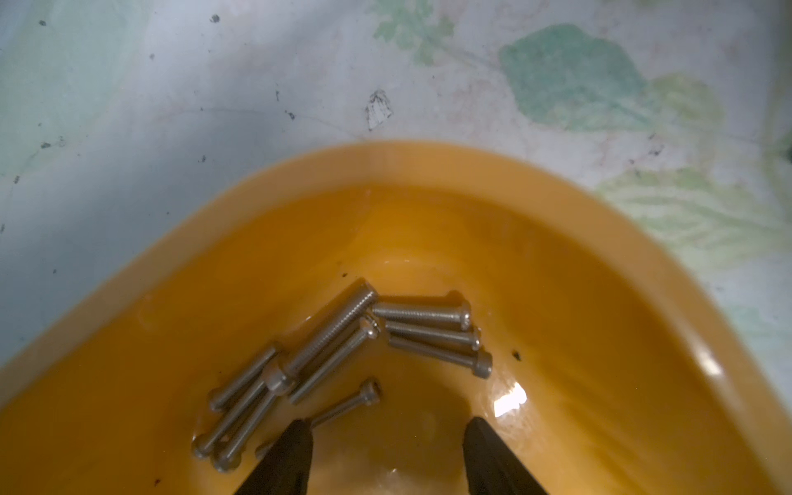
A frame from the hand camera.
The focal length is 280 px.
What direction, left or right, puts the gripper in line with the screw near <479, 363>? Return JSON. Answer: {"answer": "right"}
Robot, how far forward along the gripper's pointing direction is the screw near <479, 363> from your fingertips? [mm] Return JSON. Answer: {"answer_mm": 6}
